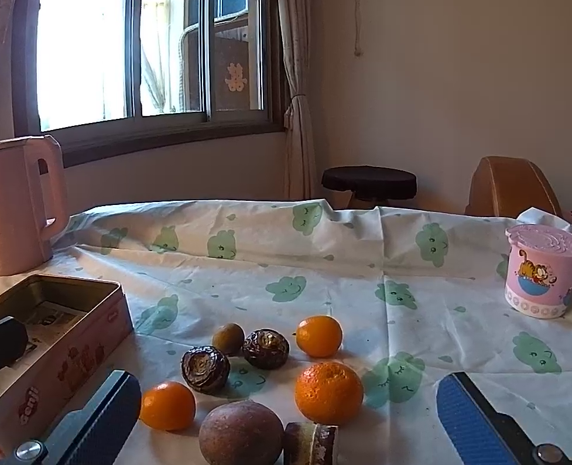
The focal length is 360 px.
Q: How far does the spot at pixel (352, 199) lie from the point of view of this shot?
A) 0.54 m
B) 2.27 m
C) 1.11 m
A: B
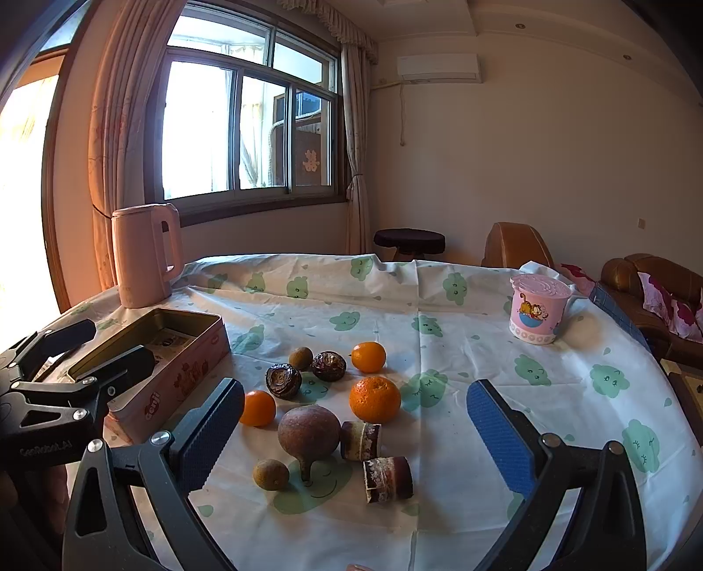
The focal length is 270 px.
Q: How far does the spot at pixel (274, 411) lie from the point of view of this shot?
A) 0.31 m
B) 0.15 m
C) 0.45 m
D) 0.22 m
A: D
